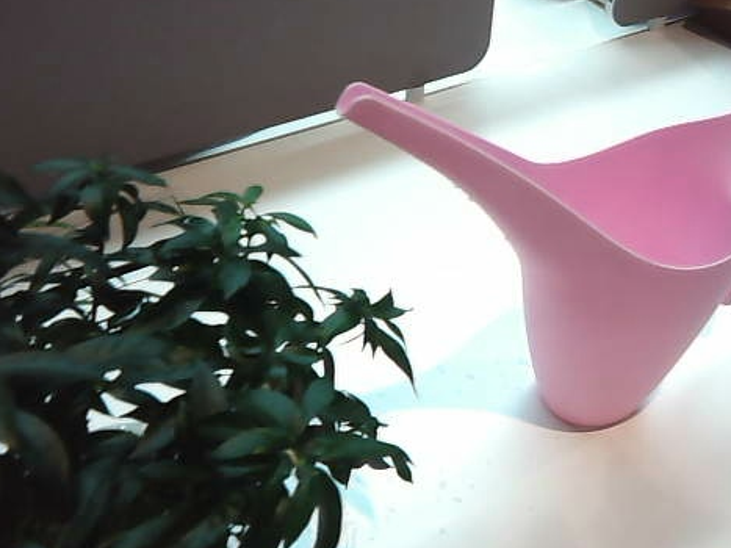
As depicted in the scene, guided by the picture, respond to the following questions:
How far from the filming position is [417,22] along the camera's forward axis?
0.828 meters

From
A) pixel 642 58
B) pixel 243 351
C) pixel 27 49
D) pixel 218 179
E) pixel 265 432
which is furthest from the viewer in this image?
pixel 642 58

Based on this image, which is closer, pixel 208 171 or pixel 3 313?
pixel 3 313

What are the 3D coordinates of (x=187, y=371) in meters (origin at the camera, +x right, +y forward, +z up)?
(-0.053, 0.218, -0.030)

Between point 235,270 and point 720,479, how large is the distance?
1.367ft

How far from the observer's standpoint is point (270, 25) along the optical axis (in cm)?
75.1

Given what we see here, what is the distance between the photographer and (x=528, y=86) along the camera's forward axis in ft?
2.991

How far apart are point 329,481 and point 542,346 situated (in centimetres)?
31.0

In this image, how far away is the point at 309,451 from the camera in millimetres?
204

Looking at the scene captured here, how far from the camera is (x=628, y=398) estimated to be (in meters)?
0.499

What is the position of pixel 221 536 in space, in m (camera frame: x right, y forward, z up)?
(-0.039, 0.196, -0.072)

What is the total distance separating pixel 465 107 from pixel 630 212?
449mm

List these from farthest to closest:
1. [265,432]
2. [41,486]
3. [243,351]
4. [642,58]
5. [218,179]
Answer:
[642,58] > [218,179] > [243,351] > [265,432] > [41,486]

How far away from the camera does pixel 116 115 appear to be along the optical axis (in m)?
0.737

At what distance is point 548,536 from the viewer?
1.532ft

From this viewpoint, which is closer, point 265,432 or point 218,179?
point 265,432

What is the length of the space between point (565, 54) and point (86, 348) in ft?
2.989

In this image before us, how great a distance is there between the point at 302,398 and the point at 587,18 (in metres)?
0.991

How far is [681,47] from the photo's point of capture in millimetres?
982

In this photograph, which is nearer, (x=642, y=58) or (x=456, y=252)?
(x=456, y=252)

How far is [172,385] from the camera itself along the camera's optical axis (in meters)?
0.218

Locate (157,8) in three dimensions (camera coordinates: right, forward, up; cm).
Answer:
(-19.0, 69.1, 24.3)

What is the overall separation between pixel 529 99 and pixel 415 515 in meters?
0.585
